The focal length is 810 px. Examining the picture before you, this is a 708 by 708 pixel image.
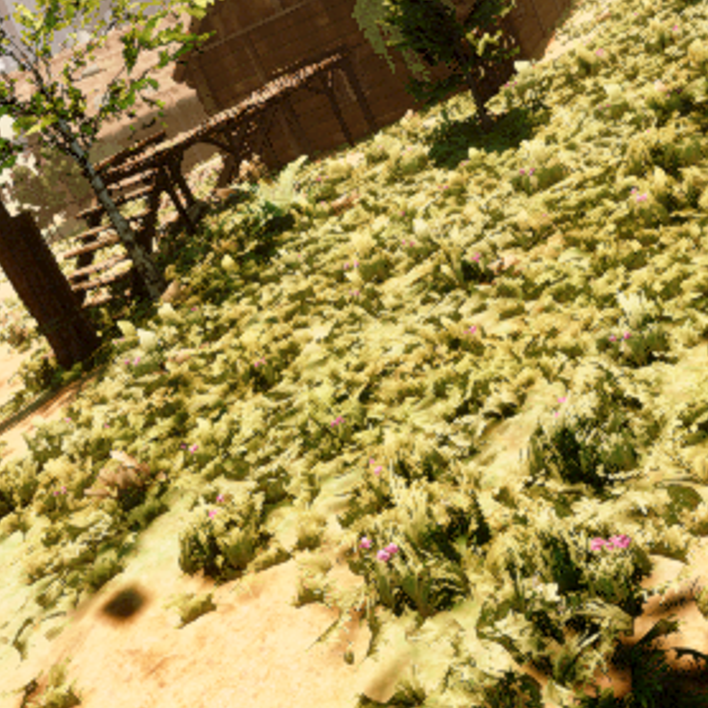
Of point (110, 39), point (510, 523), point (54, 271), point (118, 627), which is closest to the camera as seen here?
point (510, 523)

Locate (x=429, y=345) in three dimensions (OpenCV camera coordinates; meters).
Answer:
(0.63, -0.11, 6.92)

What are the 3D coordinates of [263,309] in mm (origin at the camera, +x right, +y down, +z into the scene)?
(-1048, -566, 9469)

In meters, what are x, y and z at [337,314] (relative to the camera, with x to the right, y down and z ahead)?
(-0.17, -0.44, 8.23)

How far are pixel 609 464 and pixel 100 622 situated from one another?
336cm

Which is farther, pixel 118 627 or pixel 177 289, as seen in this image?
pixel 177 289

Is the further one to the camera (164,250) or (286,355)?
(164,250)

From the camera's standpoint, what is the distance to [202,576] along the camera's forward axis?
18.6 ft

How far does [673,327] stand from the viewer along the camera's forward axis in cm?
589

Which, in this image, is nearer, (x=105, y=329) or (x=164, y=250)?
(x=105, y=329)

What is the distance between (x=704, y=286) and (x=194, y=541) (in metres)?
4.11

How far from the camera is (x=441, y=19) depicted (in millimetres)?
11175

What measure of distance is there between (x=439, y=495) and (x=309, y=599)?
3.16 feet

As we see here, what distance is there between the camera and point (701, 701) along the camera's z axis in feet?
11.1

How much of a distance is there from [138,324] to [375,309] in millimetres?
3665

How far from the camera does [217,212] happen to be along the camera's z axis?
48.4 feet

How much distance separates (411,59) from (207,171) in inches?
433

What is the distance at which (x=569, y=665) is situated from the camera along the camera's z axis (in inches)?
147

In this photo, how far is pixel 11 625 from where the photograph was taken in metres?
5.99

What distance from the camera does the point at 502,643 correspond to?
4023 millimetres

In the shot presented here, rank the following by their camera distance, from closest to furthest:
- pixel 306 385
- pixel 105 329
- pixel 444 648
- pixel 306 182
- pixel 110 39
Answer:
pixel 444 648, pixel 306 385, pixel 105 329, pixel 306 182, pixel 110 39

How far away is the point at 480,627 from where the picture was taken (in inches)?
164

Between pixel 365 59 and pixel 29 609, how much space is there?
16.7 m
